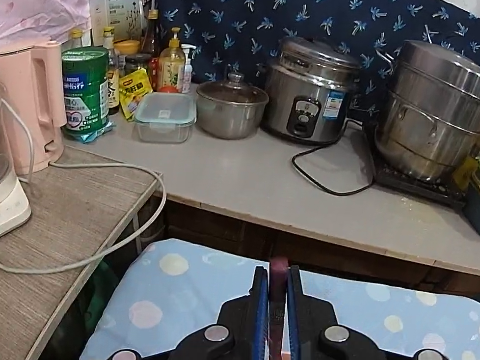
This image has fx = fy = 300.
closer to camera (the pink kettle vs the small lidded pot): The pink kettle.
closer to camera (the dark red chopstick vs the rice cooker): The dark red chopstick.
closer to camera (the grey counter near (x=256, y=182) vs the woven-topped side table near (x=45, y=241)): The woven-topped side table.
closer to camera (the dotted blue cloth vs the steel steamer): The dotted blue cloth.
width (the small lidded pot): 176 millimeters.
